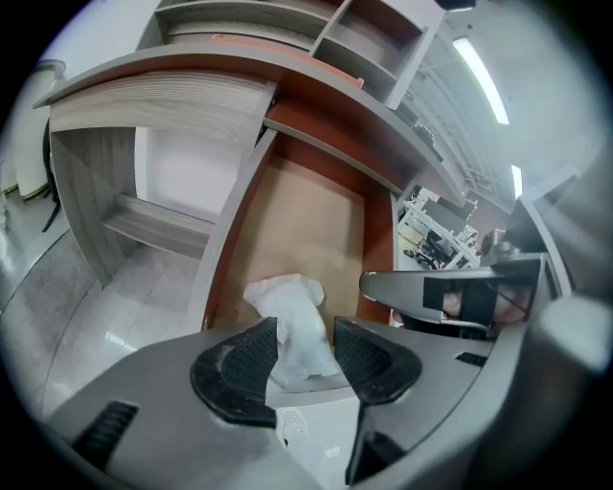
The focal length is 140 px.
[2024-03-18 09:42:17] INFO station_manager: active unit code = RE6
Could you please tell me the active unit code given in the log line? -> The active unit code is RE6.
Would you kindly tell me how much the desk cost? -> I'm sorry, but the desk's price can't be told from this photo.
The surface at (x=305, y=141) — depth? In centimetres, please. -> 14.3
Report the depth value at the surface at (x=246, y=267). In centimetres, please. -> 14.8
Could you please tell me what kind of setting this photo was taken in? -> An indoor room with desk furniture
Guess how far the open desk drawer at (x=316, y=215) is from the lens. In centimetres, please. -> 19.9
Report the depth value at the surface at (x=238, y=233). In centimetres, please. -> 14.2
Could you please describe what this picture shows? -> A gripper with black-tipped jaws is near a crumpled white item at an open drawer of a grey, wood-grain desk, with shelves above and bright ceiling lights in the background.
